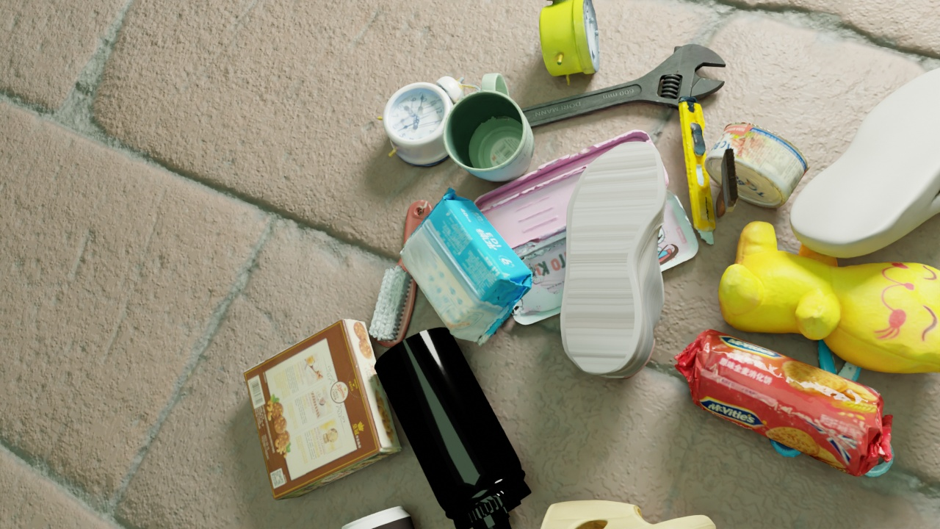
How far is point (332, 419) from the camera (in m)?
0.682
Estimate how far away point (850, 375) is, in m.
0.604
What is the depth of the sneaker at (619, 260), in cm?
64.5
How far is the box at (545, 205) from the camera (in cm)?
70.2
